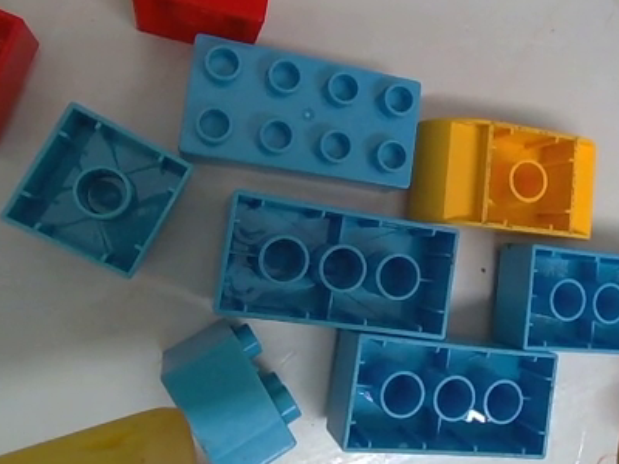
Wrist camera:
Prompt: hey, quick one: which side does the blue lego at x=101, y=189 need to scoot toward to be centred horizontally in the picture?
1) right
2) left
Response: 1)

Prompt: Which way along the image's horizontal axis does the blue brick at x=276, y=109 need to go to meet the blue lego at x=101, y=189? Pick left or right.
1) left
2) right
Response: 1)

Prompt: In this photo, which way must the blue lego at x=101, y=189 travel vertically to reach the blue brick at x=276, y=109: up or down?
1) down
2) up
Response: 2)

